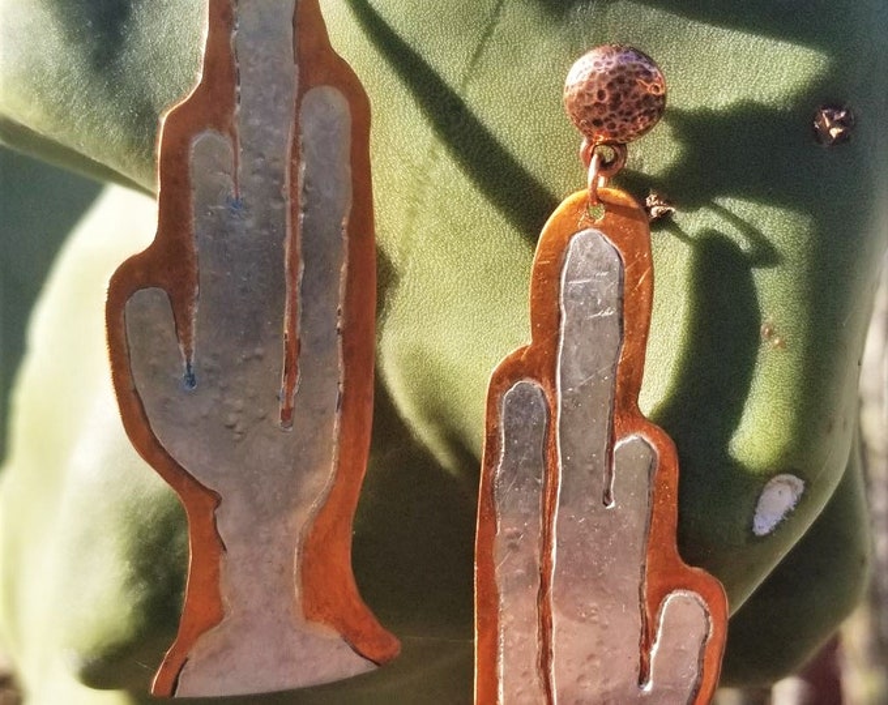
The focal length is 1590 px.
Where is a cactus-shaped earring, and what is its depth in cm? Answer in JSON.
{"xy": [590, 453], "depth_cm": 14.4}
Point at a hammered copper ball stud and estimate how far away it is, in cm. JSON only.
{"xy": [614, 94], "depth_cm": 13.7}
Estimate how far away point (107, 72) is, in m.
0.159
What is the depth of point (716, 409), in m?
0.145
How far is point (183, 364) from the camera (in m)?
0.145
